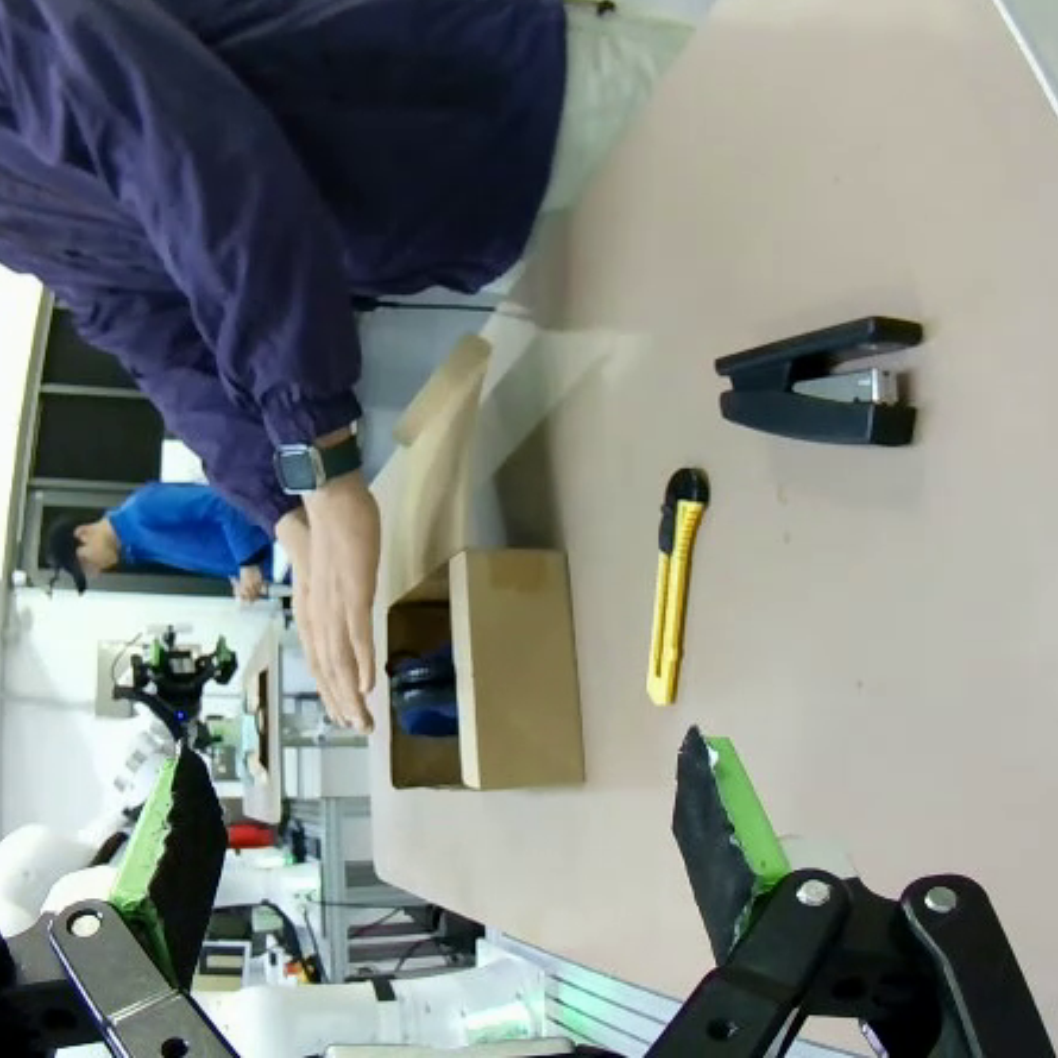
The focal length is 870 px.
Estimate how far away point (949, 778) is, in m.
0.306
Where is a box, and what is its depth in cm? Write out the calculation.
Position in the image: (502, 605)
Edge pixels: (481, 549), (487, 787)
Size in pixels = sqrt((487 - 481)^2 + (787 - 549)^2) = 238 px
True size ≈ 17.7 cm
Distance = focal length * true size / size in pixels = 870 * 17.7 / 238 = 64.7 cm
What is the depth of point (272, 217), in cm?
58.4
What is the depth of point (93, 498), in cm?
625.1
